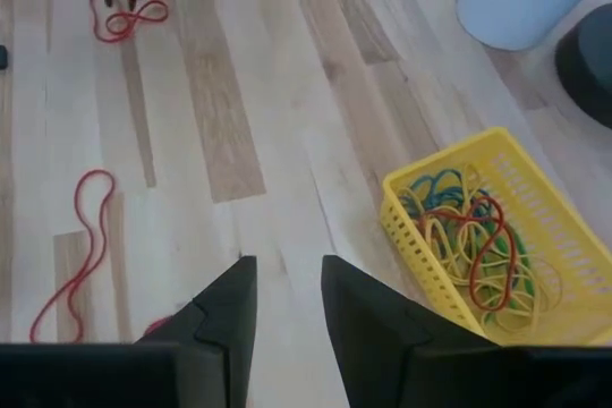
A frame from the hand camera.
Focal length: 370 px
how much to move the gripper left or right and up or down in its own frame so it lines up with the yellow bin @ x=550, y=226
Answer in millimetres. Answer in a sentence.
To center the yellow bin @ x=550, y=226 on the tool axis, the gripper moves 207 millimetres right and 52 millimetres down.
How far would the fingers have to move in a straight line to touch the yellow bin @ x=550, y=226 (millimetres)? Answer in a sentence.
The gap from the gripper tips to the yellow bin @ x=550, y=226 is around 263 millimetres.
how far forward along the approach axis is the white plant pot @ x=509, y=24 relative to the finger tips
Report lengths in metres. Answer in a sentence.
The fingertips would draw even with the white plant pot @ x=509, y=24 after a forward move of 0.305 metres.
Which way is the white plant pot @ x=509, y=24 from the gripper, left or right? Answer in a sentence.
To grasp the white plant pot @ x=509, y=24, the jaws have to slide right.
